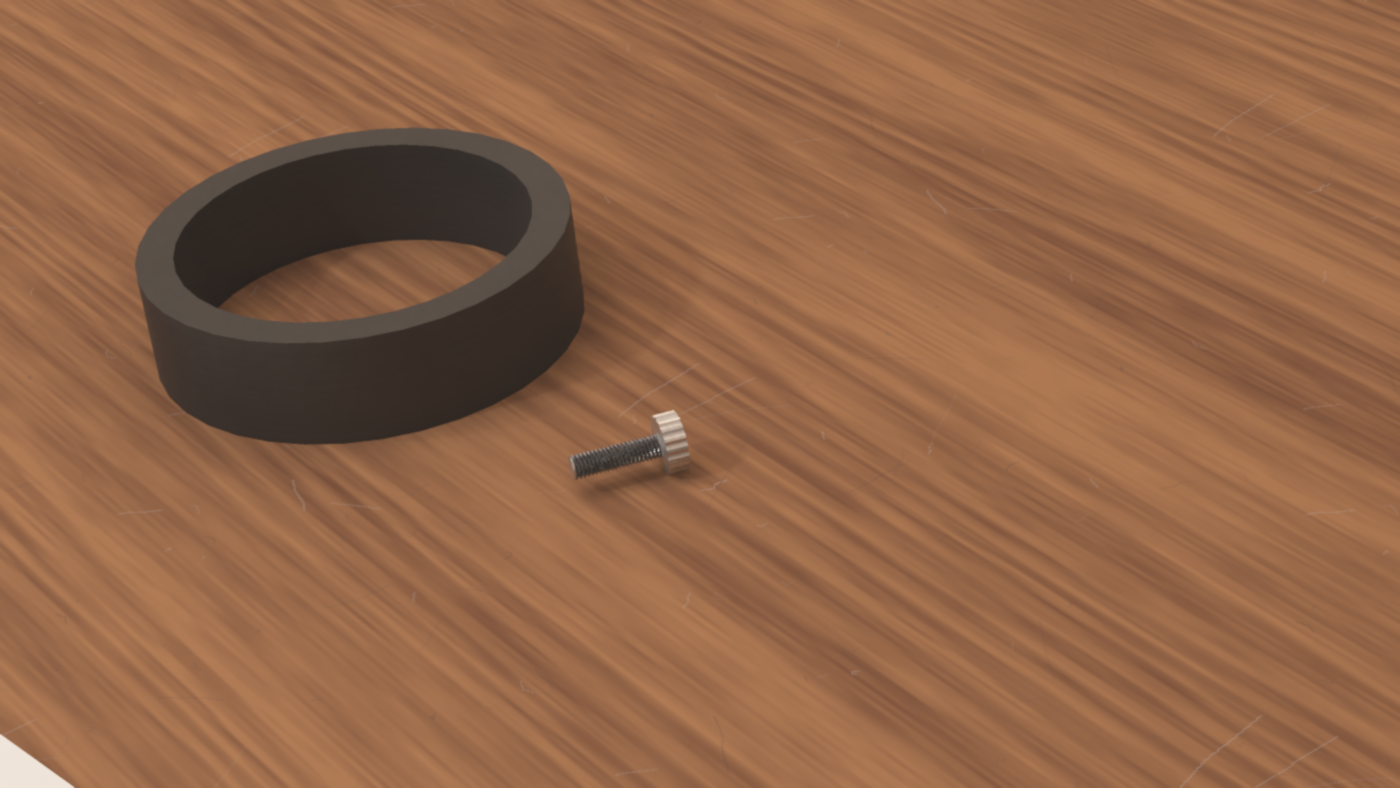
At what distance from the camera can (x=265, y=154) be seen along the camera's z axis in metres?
0.720

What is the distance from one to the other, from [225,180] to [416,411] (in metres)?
0.087

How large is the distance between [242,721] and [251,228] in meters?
0.164

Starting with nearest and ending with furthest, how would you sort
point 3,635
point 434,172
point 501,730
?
point 501,730 → point 3,635 → point 434,172

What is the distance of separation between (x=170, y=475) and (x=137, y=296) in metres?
0.077

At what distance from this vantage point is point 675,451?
0.630m

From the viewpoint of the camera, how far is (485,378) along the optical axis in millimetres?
662

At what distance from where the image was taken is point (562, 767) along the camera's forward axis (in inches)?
22.13

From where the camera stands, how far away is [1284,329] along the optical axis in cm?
65.9

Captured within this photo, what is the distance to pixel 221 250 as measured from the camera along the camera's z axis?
711 mm

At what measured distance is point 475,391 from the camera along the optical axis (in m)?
0.662

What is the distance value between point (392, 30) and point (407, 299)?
0.457 ft

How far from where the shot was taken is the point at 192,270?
700mm

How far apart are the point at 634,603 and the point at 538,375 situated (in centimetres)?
8.6

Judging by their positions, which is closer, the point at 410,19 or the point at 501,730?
the point at 501,730

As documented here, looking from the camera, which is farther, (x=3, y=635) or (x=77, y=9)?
(x=77, y=9)

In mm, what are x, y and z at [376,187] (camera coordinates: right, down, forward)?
(-72, -46, 724)

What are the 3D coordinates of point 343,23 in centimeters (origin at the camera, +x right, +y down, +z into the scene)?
(-9.1, -9.4, 83.3)

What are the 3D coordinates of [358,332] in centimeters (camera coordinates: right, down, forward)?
(-6.8, -1.2, 64.9)

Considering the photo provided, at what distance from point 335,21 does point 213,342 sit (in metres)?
0.198

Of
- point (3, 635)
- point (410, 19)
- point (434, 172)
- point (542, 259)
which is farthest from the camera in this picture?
point (410, 19)

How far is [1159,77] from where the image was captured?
2.492ft

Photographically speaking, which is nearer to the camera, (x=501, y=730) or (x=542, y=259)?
(x=501, y=730)
